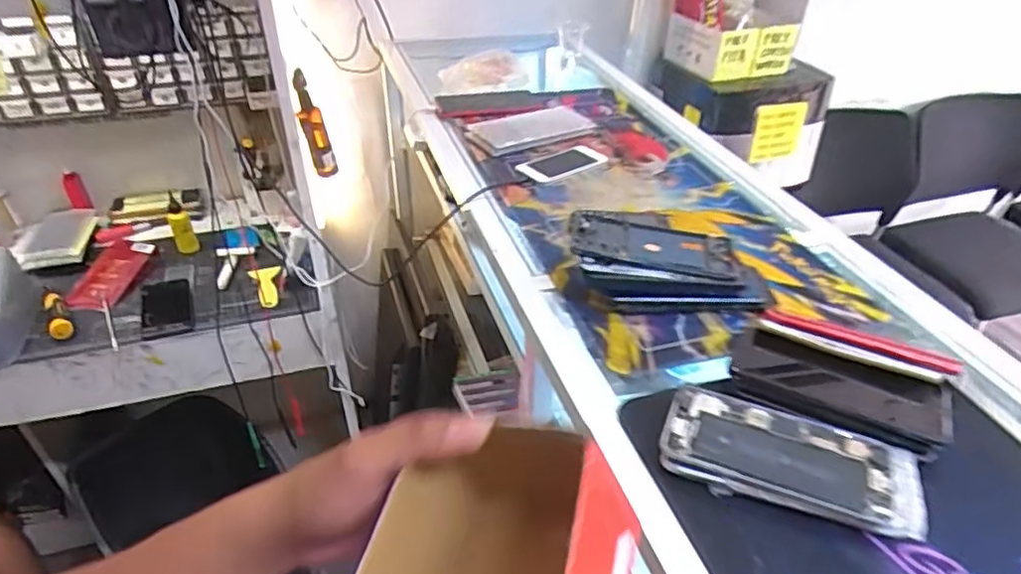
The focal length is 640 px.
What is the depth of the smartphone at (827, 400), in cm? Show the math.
Opposite edges: (730, 359), (952, 428)
Physical size across the view ≈ 18.8 cm
Size in pixels = √((952 − 730)² + (428 − 359)²) = 232 px
Depth = focal length × physical size / size in pixels = 640 × 18.8 / 232 = 51.9 cm
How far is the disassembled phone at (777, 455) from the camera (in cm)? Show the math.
Opposite edges: (663, 427), (927, 506)
Physical size across the view ≈ 19.9 cm
Size in pixels = √((927 − 663)² + (506 − 427)²) = 276 px
Depth = focal length × physical size / size in pixels = 640 × 19.9 / 276 = 46.1 cm
